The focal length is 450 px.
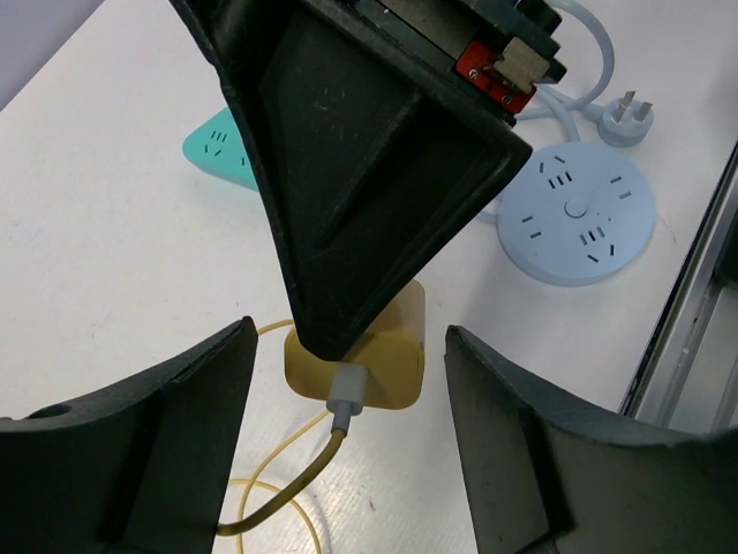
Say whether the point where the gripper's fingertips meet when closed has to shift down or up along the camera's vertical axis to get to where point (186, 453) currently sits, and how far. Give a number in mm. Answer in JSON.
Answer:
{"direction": "down", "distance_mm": 19}

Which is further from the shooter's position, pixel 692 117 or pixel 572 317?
pixel 692 117

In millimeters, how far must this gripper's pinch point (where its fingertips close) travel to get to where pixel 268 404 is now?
215

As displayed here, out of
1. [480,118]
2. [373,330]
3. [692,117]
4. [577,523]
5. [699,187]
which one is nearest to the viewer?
[577,523]

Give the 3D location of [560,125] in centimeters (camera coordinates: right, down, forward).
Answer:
(16.3, -13.0, 37.6)

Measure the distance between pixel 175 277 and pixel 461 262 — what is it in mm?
245

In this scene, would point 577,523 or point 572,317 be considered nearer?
point 577,523

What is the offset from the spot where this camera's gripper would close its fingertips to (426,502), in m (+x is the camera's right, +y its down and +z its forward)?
(0.044, 0.128, 0.145)

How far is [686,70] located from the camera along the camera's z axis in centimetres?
37.2

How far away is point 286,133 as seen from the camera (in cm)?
10.3

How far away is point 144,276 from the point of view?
15.79 inches

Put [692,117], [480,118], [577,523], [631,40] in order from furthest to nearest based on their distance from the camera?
[631,40] → [692,117] → [480,118] → [577,523]

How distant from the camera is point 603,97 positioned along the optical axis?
1.240ft

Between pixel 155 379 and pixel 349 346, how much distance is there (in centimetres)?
5.1

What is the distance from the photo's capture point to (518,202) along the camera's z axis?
321 mm

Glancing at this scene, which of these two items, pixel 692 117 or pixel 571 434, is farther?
pixel 692 117

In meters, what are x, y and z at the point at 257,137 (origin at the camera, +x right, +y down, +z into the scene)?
(-0.025, -0.032, 0.101)

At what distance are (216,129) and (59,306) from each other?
0.21m

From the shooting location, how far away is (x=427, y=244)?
4.11 inches

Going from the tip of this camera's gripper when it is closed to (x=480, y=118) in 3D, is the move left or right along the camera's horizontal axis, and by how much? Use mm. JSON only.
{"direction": "right", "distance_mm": 27}

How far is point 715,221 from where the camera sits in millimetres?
323

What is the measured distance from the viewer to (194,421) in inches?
3.88

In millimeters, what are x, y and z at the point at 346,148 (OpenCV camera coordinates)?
(-5, -29, 99)

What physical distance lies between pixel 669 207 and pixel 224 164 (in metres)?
0.36

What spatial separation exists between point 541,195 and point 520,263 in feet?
0.17

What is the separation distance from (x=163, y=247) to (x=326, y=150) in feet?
1.16

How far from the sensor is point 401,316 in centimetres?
14.0
